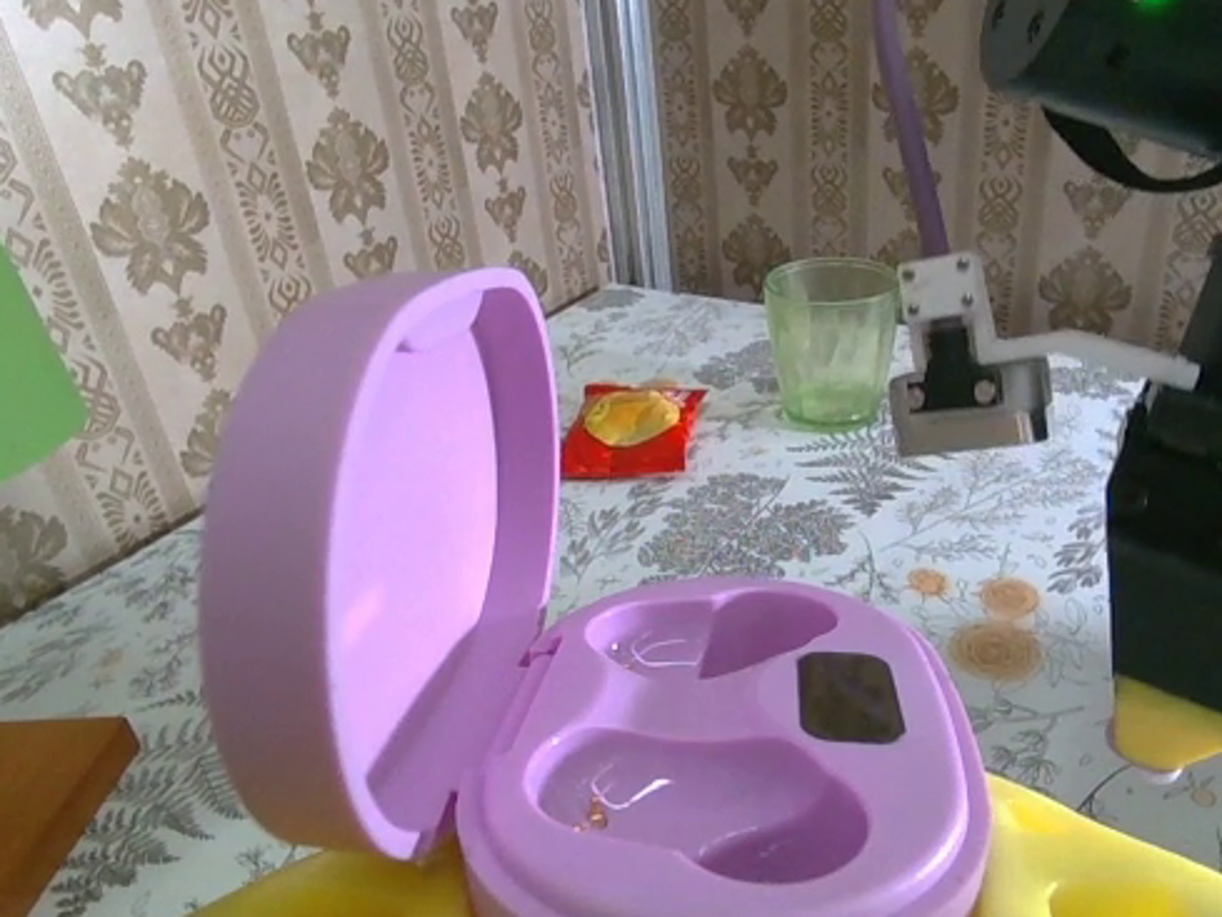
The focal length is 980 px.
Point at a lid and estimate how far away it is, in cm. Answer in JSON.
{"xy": [371, 595], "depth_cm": 7.6}
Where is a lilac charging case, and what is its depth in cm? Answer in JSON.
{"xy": [710, 793], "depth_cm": 7.3}
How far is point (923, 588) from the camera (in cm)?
47.4
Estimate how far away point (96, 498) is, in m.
0.536
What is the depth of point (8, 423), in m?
0.248
